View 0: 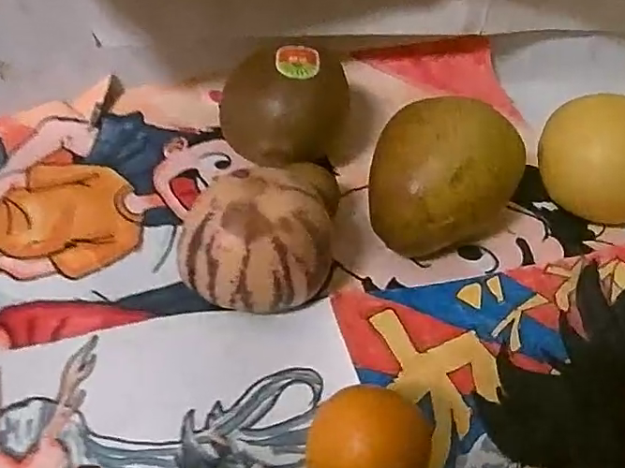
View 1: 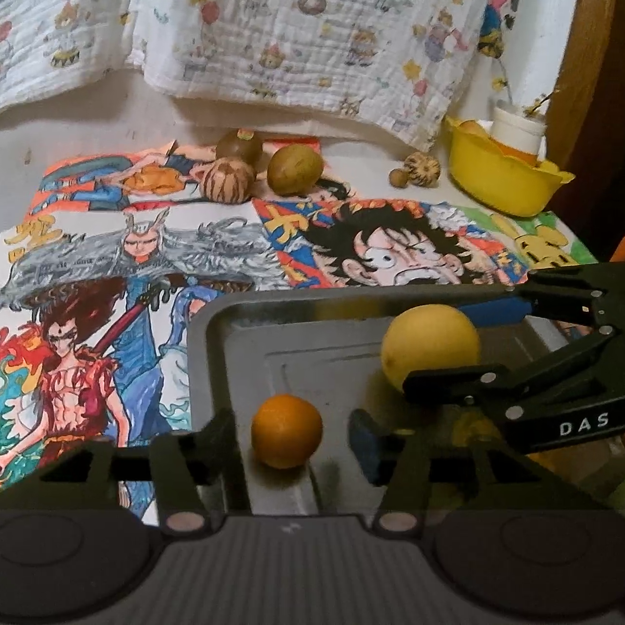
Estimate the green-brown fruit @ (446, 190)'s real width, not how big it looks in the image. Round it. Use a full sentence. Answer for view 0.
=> The span of the green-brown fruit @ (446, 190) from edge to edge is 0.05 m.
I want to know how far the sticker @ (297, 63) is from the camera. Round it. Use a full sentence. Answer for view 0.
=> Measured from the camera, the sticker @ (297, 63) is 0.28 m away.
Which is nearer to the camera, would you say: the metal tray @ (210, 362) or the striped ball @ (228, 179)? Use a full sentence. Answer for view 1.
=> Comparing how far the metal tray @ (210, 362) and the striped ball @ (228, 179) are from the camera, the nearer is the metal tray.
